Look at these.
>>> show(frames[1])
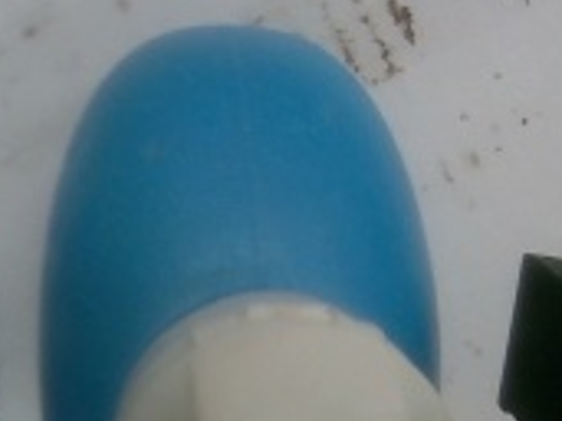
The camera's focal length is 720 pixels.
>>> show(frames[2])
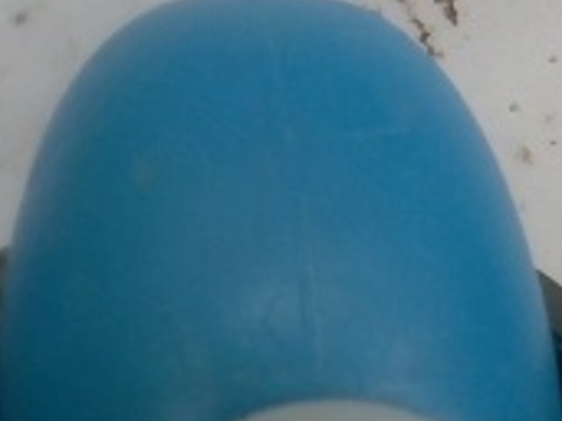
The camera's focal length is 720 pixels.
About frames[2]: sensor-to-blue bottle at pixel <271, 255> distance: 74 millimetres
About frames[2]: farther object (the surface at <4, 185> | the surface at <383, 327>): The surface at <4, 185>
